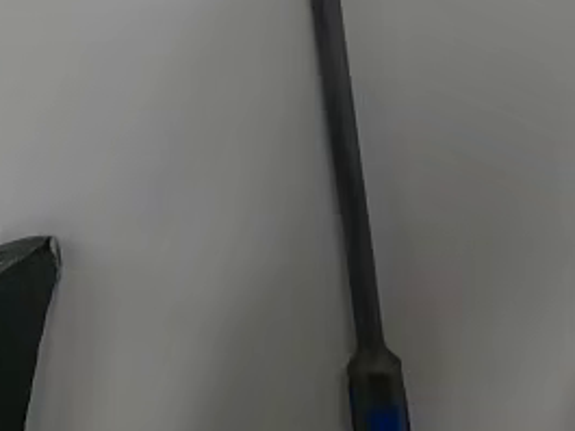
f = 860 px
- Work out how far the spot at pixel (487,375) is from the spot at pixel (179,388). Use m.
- approx. 0.038 m
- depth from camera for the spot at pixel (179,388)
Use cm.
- approx. 10.6 cm
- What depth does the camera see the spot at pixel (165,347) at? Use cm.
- approx. 10.5 cm
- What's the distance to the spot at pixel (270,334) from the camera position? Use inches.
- approx. 4.1 in
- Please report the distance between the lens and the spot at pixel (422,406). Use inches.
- approx. 4.2 in
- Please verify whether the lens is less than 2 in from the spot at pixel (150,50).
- no
